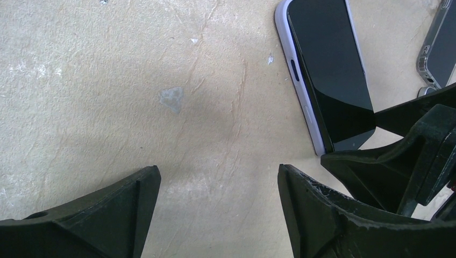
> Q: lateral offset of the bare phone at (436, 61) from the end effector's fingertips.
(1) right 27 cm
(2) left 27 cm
1
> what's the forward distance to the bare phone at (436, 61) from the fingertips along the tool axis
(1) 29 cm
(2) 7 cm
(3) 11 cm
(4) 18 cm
4
